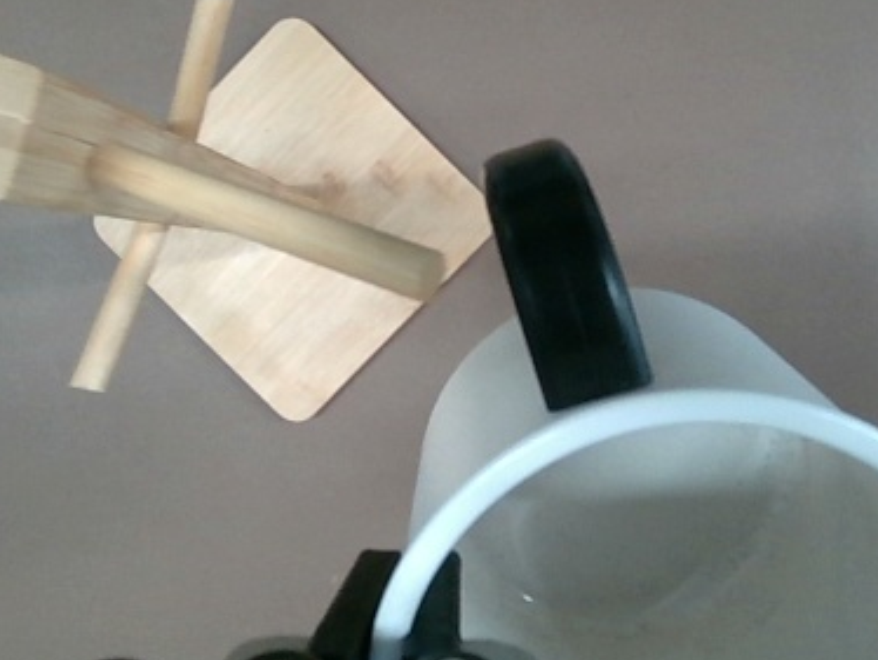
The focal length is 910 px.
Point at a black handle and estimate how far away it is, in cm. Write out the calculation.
Location: (569, 266)
Opposite edges: (526, 146), (602, 398)
Apparent size = √((602 − 526)² + (398 − 146)²) = 263 px
Actual size ≈ 3.7 cm
Distance from the camera = focal length × actual size ÷ apparent size = 910 × 3.7 ÷ 263 = 12.8 cm
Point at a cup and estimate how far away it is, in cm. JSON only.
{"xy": [728, 635], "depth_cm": 19.1}
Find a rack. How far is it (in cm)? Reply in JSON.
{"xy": [167, 186], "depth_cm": 19.8}
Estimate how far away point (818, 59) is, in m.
0.498
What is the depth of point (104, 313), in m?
0.275
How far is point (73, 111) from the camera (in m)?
0.176
